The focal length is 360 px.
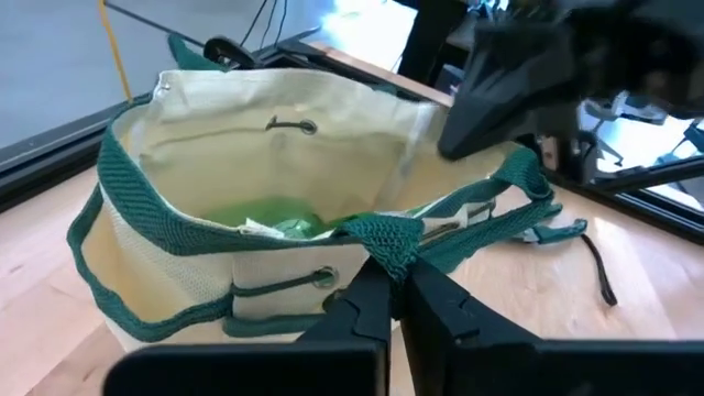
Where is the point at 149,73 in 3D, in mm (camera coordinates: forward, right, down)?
(1998, -1166, -726)

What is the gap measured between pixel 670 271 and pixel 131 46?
8.805ft

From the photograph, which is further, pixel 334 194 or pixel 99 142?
pixel 99 142

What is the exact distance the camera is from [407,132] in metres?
0.207

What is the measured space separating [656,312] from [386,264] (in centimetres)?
40.2

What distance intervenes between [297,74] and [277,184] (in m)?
0.065

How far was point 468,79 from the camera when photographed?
205mm

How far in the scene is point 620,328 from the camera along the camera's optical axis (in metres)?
0.320

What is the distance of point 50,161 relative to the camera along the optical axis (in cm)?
26.5

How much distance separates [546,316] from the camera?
306 mm

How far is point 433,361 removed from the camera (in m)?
0.067

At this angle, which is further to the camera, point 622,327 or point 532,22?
point 622,327

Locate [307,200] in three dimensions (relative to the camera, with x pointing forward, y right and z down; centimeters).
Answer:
(22.5, -3.0, 0.0)

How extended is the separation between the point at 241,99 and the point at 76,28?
2745mm

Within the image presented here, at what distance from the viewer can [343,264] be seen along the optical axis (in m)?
0.102

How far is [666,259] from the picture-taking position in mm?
436

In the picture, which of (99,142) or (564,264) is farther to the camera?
(564,264)

